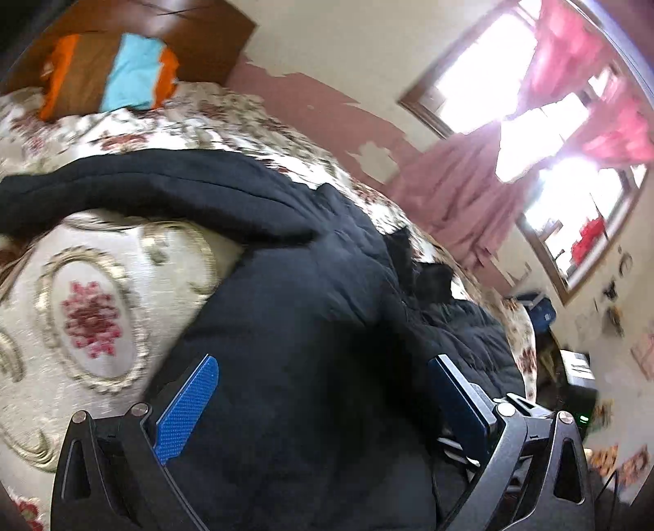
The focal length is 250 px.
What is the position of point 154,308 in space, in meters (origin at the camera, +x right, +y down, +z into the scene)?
(-0.089, 0.012, 0.112)

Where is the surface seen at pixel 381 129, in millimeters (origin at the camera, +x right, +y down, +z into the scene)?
(288, -755, 1030)

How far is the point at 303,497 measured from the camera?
0.094 meters

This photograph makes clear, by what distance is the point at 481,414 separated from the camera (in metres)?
0.065

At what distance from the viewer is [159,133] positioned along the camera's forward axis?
0.377 m

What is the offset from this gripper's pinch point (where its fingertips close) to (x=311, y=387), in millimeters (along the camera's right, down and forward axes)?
(-6, 23, 4)

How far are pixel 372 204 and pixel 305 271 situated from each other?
757 millimetres

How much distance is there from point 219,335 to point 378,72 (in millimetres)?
1352

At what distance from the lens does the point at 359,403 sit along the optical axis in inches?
6.02

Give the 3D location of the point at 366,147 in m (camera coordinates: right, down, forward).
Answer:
(0.212, -0.675, 1.089)

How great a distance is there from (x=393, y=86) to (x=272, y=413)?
4.435 feet

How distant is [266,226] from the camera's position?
0.589 ft

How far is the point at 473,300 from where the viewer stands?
3.021 ft

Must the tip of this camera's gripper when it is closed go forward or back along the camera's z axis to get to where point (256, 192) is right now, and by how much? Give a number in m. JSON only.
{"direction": "forward", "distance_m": 0.064}

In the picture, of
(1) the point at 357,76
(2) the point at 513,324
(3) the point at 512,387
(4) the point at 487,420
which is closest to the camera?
(4) the point at 487,420

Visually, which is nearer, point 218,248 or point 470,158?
point 218,248

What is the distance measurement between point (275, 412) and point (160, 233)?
4.79 inches

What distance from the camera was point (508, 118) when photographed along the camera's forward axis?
838mm

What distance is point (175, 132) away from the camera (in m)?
0.448

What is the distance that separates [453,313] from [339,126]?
3.459ft

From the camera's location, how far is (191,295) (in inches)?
5.11

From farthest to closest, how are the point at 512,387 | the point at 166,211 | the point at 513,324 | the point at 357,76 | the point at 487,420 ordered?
the point at 513,324 → the point at 357,76 → the point at 512,387 → the point at 166,211 → the point at 487,420

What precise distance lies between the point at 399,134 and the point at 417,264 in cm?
88.9

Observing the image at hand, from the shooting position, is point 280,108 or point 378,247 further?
point 280,108

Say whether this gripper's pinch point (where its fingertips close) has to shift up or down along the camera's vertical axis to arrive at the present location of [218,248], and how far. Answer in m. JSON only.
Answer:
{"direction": "up", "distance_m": 0.059}

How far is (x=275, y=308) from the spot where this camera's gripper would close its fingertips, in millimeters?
38

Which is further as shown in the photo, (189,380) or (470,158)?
(470,158)
